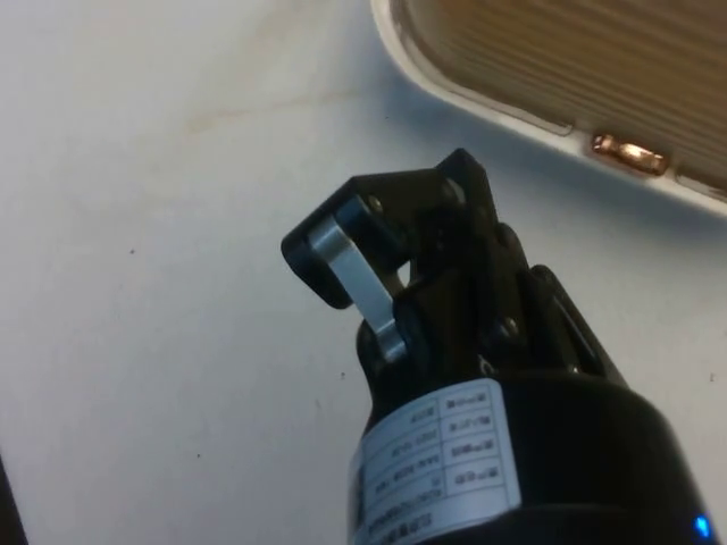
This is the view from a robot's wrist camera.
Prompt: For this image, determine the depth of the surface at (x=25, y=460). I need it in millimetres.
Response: 622

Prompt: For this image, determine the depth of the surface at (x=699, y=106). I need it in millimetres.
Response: 342

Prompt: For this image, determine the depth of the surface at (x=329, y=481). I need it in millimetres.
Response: 589

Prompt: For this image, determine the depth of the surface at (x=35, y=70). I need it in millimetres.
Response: 569

